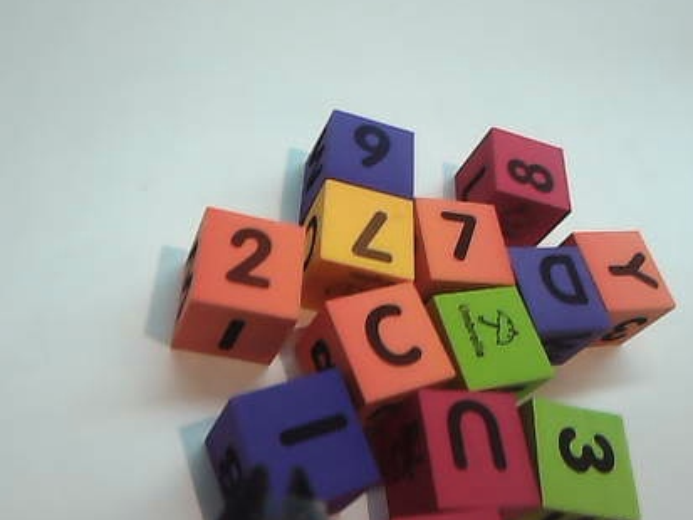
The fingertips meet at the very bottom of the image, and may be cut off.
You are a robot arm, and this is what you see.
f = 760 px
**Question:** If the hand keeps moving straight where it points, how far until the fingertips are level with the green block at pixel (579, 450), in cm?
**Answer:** Something like 18.9 cm.

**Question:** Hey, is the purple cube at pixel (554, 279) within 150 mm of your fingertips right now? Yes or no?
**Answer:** no

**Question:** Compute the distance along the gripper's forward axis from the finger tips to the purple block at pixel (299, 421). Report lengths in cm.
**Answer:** 16.5 cm in the pointing direction.

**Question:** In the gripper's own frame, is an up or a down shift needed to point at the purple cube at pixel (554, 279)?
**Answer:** In the end effector's frame, pointing straight at the purple cube at pixel (554, 279) requires the gripper to move down.

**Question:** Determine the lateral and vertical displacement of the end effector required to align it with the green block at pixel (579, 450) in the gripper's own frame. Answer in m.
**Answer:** The sideways and vertical offset from the gripper's axis to the green block at pixel (579, 450) is 0.114 m right and 0.197 m down.

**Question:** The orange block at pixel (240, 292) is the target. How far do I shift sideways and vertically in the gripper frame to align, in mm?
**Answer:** The gripper should go 42 mm left and 124 mm down.

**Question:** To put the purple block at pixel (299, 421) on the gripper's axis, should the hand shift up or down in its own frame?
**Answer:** It's down in the gripper's frame.

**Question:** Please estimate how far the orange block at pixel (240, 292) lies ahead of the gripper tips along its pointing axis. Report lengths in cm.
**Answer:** 21.1 cm forward.

